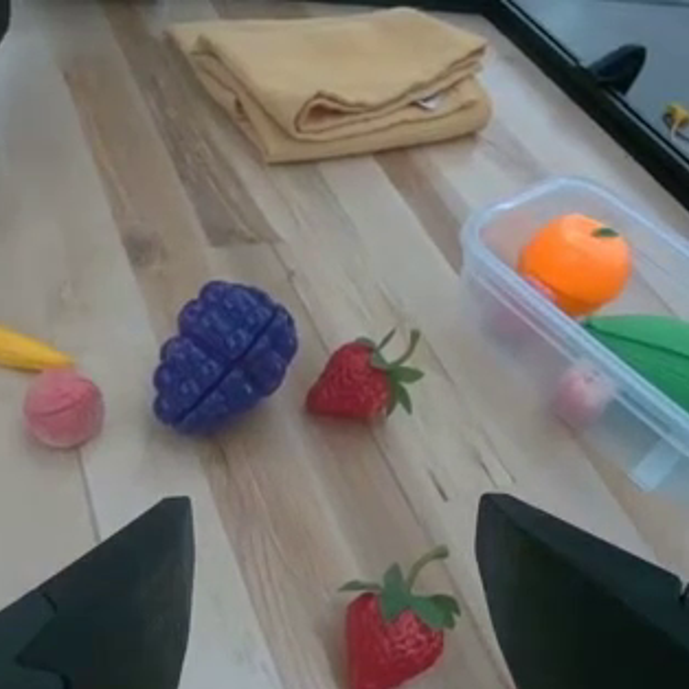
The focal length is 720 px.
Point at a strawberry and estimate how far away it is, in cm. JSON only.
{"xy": [396, 622], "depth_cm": 22.5}
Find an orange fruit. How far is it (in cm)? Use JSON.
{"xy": [578, 255], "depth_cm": 35.3}
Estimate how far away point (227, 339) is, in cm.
26.9
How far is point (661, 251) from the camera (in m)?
0.369
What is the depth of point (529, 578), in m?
0.089
